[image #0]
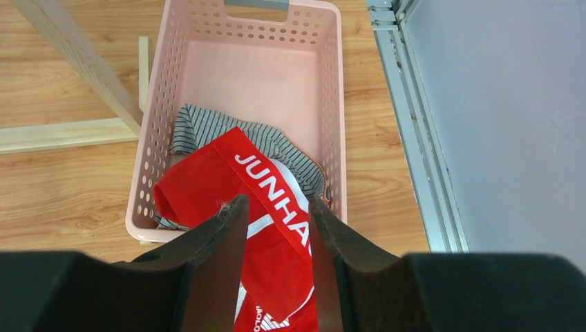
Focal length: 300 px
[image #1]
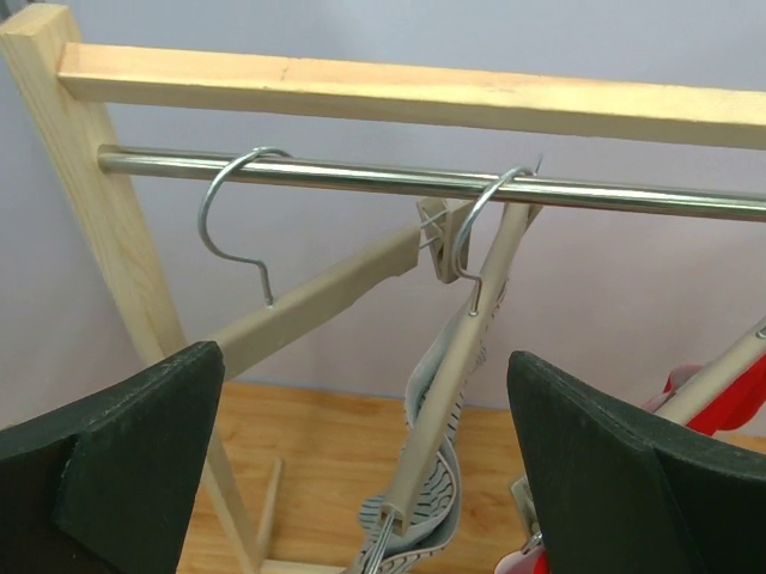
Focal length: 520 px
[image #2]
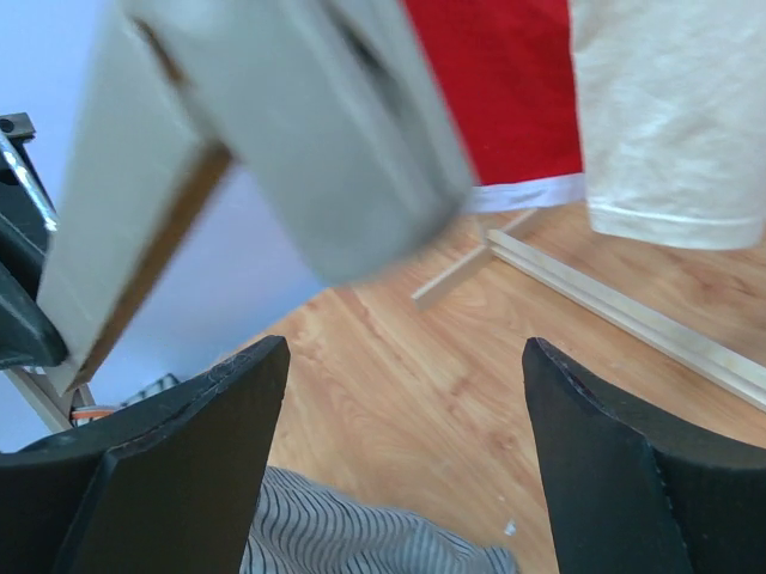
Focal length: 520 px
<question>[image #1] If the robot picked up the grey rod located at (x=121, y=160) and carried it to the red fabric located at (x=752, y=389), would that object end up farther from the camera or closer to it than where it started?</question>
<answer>farther</answer>
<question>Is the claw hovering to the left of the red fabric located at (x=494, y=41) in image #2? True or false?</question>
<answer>true</answer>
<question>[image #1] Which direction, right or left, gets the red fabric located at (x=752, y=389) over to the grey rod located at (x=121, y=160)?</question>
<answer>left</answer>
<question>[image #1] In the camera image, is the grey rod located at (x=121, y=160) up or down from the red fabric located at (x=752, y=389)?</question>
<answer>up</answer>
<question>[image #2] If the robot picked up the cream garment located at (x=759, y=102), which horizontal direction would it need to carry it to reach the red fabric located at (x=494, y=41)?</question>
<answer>left</answer>
